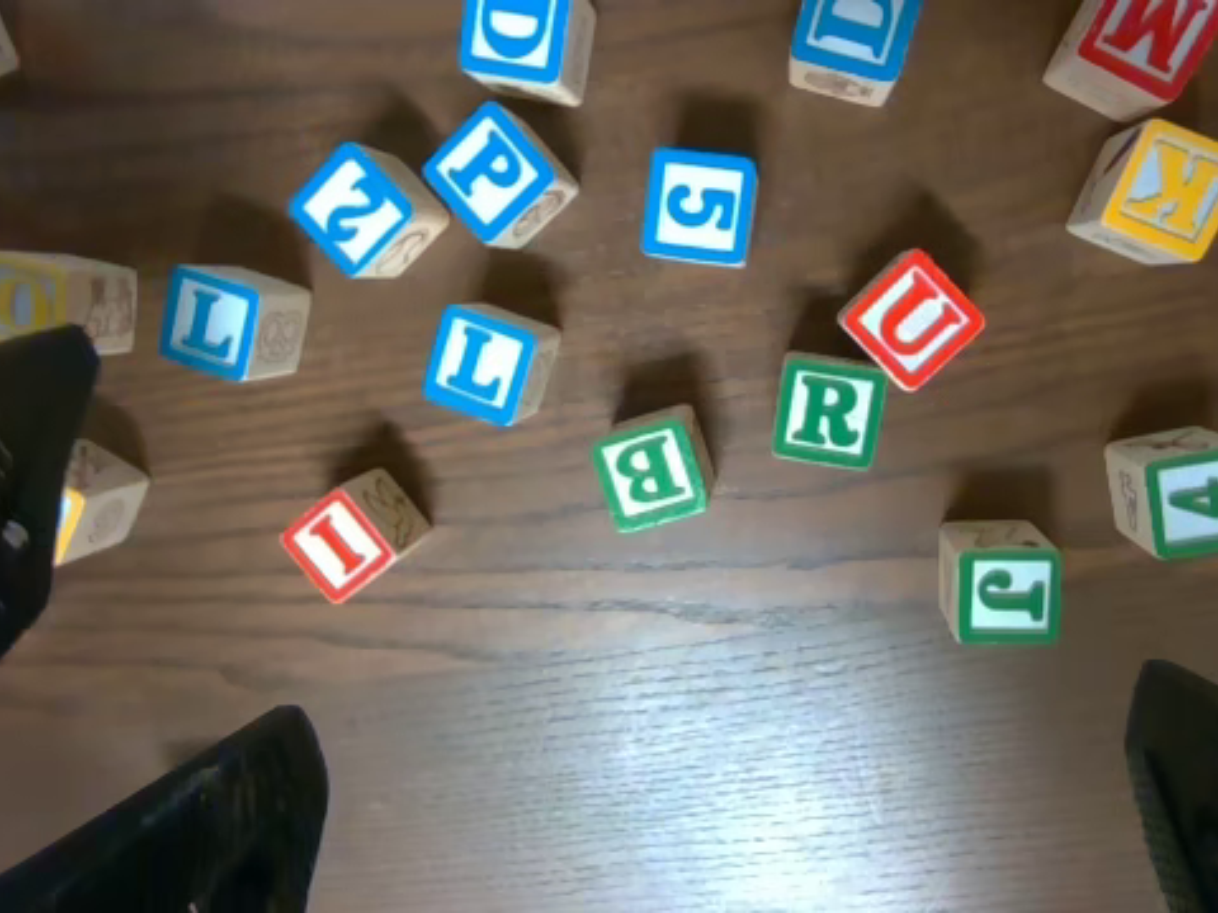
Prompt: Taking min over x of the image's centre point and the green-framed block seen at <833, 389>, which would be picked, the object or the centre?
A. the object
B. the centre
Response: B

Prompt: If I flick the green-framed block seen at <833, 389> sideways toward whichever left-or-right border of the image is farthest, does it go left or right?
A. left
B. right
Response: A

